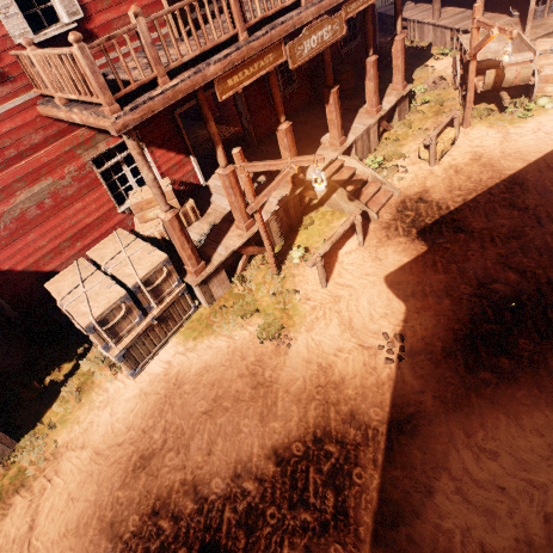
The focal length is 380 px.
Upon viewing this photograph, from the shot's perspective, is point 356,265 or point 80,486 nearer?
point 80,486

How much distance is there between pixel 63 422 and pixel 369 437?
5.88 metres

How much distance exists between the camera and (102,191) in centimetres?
877

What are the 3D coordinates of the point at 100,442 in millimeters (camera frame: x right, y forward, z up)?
(-3295, 7287, -3053)

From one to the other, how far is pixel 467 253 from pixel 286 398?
4918 millimetres

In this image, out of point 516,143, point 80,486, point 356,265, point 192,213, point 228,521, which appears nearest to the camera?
point 228,521

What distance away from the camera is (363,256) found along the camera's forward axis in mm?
9039

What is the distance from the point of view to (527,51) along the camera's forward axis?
11.0 metres

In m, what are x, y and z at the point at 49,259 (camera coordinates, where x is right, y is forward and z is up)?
(-5.22, 8.46, 0.41)

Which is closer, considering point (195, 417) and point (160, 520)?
point (160, 520)

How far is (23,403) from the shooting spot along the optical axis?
8221 mm

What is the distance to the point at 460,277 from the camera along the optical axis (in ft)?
26.5

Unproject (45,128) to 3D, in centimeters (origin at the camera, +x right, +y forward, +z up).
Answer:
(-478, 735, 308)

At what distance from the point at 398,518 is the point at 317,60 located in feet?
42.3

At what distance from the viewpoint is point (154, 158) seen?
31.1ft

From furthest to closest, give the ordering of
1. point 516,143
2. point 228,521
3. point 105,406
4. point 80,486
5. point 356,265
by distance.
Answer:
point 516,143, point 356,265, point 105,406, point 80,486, point 228,521

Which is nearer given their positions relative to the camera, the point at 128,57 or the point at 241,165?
the point at 241,165

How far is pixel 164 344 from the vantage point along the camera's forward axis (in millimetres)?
8462

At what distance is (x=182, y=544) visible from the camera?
5.98 metres

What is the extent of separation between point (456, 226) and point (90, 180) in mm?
8581

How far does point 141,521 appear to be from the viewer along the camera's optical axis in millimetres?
6285

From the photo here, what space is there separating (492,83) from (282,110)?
6736 millimetres

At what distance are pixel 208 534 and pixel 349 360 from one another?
352 cm
